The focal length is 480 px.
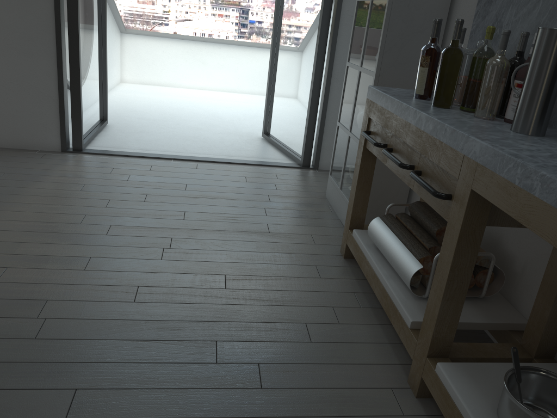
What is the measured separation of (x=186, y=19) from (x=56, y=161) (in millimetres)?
17408

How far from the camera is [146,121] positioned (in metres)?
5.33

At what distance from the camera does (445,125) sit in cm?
166

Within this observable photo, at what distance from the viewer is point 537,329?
5.74ft

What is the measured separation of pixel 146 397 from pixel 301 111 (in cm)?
2063

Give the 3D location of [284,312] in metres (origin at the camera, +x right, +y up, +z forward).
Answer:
(0.03, -0.53, 2.18)

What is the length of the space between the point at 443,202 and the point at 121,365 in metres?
1.29

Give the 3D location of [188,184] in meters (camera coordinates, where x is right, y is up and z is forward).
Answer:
(-0.67, 0.07, 3.60)

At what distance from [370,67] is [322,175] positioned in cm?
1530

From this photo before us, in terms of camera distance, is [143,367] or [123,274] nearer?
[143,367]

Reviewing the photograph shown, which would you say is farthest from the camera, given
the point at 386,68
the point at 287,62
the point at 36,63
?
the point at 287,62

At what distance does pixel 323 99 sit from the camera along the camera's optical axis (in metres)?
4.11

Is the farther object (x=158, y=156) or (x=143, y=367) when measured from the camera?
(x=158, y=156)

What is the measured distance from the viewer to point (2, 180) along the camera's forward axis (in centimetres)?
328

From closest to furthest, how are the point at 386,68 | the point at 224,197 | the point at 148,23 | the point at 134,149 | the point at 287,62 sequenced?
the point at 386,68 < the point at 224,197 < the point at 134,149 < the point at 148,23 < the point at 287,62

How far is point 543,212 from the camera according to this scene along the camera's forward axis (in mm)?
1156

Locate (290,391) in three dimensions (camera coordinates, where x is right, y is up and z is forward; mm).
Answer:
(42, -702, 1723)

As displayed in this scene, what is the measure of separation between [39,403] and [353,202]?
171 cm

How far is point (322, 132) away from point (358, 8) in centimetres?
1444

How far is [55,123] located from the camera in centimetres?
392

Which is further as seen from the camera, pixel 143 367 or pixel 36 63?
pixel 36 63

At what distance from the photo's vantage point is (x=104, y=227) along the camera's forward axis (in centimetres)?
277

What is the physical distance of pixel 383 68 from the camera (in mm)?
2751
